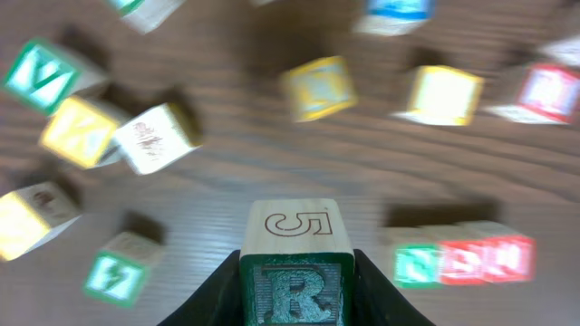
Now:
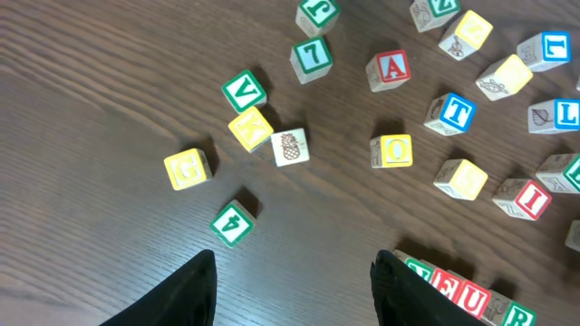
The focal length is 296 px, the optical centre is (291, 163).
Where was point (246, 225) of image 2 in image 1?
[137, 272]
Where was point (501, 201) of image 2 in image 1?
[506, 107]
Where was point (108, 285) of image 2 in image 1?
out of view
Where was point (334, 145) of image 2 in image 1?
[233, 108]
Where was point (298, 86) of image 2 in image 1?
[145, 37]
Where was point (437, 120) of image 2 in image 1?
[370, 16]
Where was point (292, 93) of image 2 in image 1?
[142, 52]
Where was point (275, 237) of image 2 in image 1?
[199, 260]
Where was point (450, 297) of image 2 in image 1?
[456, 270]
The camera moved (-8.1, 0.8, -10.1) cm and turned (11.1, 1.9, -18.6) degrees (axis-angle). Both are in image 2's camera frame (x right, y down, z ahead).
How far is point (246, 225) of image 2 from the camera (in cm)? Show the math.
Match in image 1: (137, 272)
Lens distortion: small
Without the rotation = (137, 272) rotated by (-11.1, -1.9, 18.6) degrees = (72, 280)
Parallax in x = 72 - 246 = -174 px
Pixels from centre = 72 - 291 = -219 px
Depth = (focal length × move right - pixels from centre × move ahead) / parallax = (296 × (-8.1) - (-219) × (-10.1)) / (-174) = (-2397.6 - 2211.9) / (-174) = -4609.5 / (-174) = 26.5 cm
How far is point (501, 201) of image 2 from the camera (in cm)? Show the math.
Match in image 1: (506, 107)
Lens distortion: small
Without the rotation = (506, 107) rotated by (-11.1, -1.9, 18.6) degrees = (490, 233)
Parallax in y = 233 - 201 = 32 px
Pixels from centre = 233 - 163 = 70 px
Depth = (focal length × move down - pixels from centre × move ahead) / parallax = (296 × 0.8 - 70 × (-10.1)) / 32 = (236.8 - (-707)) / 32 = 943.8 / 32 = 29.5 cm
